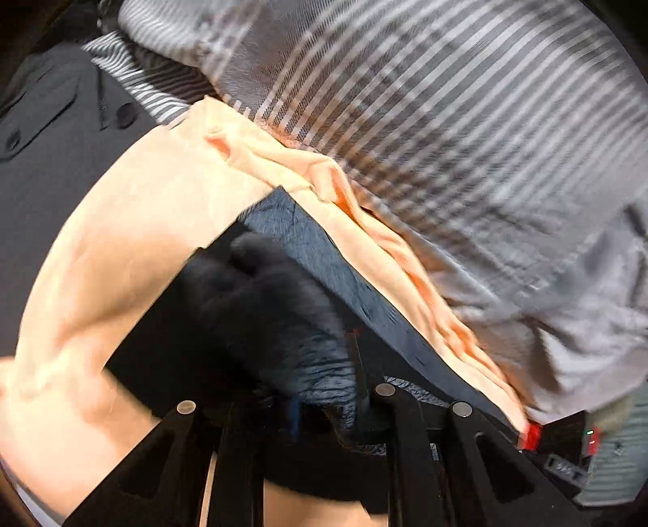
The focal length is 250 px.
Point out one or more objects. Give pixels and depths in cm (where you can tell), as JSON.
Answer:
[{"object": "grey striped duvet", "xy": [446, 122], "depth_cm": 13.4}, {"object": "pants", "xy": [243, 324]}, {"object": "orange sheet", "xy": [122, 264], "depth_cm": 10.1}, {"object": "dark coat", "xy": [53, 134]}]

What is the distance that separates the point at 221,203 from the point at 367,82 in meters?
0.128

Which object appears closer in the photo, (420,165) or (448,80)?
(448,80)

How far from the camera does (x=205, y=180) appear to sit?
141 mm

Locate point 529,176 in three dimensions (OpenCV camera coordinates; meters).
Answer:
(0.158, -0.077, 0.135)

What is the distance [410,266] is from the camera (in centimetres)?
21.3

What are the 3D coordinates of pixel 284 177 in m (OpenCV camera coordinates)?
(-0.031, -0.071, 0.169)

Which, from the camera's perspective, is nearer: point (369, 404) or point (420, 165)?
point (369, 404)

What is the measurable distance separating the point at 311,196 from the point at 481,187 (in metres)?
0.133

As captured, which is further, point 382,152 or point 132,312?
point 382,152

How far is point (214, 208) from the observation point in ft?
0.460

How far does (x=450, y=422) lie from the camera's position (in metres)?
0.062

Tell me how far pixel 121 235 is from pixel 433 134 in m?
0.208

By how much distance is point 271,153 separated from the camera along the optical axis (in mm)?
166

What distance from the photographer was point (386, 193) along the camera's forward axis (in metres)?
0.196

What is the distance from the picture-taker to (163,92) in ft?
0.428

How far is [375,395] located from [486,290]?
0.217 m

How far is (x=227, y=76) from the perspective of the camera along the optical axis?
14.8 cm
